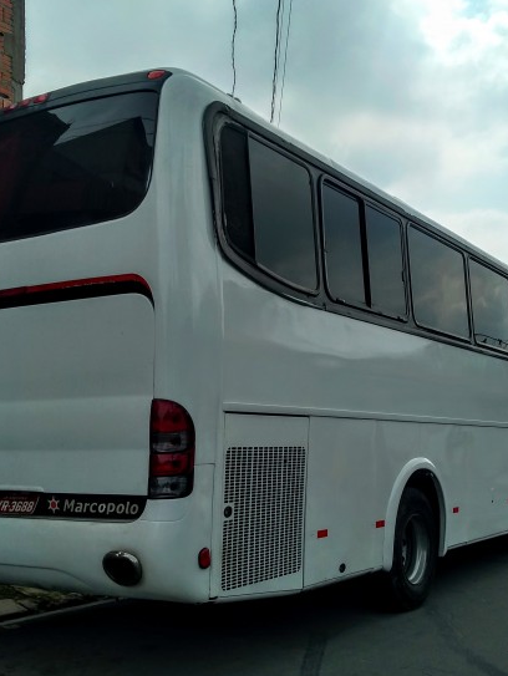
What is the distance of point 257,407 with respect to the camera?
5150 millimetres

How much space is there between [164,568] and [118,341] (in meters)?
1.29

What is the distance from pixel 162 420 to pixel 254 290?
42.2 inches

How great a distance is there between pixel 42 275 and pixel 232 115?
5.04 ft

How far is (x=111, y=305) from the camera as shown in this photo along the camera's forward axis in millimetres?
4922

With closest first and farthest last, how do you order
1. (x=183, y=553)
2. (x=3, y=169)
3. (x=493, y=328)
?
(x=183, y=553), (x=3, y=169), (x=493, y=328)

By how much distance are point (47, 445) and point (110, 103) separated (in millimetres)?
2087

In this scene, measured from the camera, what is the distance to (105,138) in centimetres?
518

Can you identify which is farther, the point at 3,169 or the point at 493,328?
the point at 493,328

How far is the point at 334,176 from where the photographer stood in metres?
6.50

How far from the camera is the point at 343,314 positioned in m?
6.20

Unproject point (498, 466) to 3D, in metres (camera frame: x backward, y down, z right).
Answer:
(-9.12, 1.39, 2.66)

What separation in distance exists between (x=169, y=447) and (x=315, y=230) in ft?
7.09

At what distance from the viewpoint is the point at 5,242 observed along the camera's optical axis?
17.9 ft

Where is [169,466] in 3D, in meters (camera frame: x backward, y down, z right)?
(-4.63, 0.70, -0.46)

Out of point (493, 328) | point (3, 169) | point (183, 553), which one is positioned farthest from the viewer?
point (493, 328)

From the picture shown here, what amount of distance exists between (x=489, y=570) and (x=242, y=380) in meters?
5.90

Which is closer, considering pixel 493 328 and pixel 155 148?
pixel 155 148

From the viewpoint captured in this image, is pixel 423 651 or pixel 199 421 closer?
pixel 199 421

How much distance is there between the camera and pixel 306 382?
5.68 metres

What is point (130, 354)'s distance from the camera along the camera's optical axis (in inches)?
189

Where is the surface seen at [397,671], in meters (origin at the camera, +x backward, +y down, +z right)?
(-5.42, 2.17, 0.94)

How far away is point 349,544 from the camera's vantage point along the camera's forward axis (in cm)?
602
